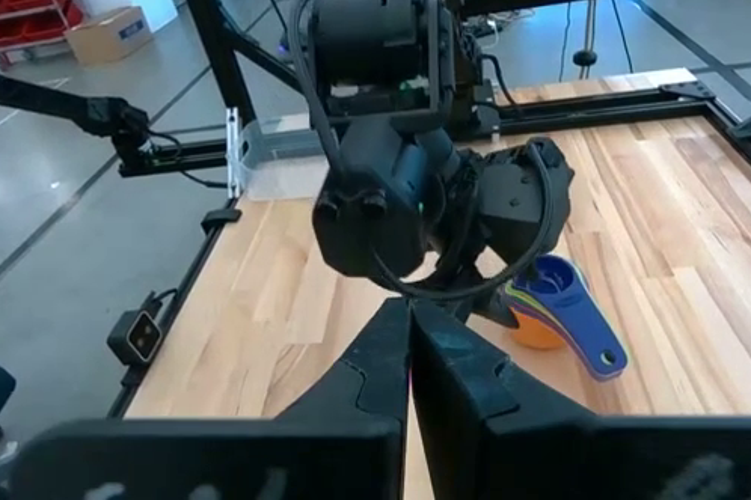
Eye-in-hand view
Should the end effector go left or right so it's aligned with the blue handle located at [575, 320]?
Right.
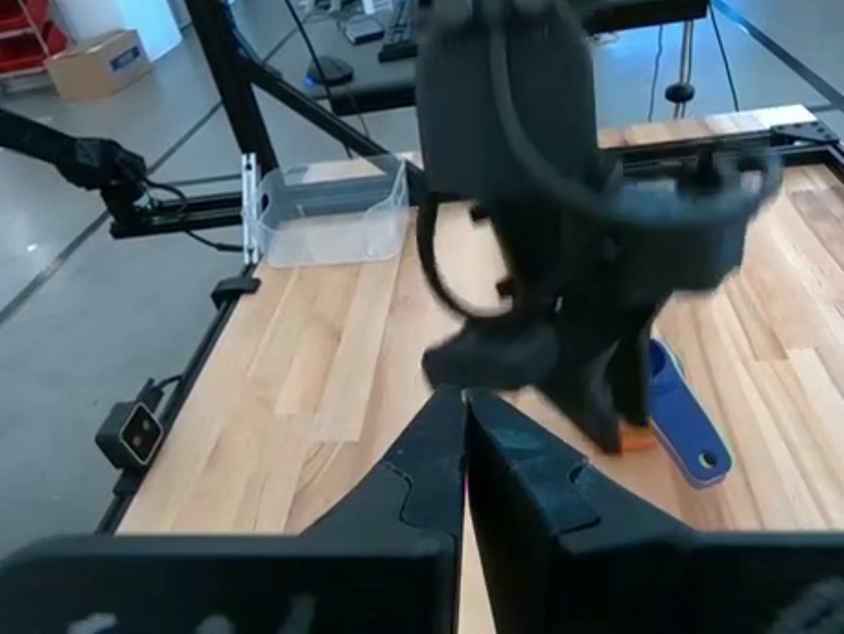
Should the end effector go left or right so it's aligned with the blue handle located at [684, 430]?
Right.
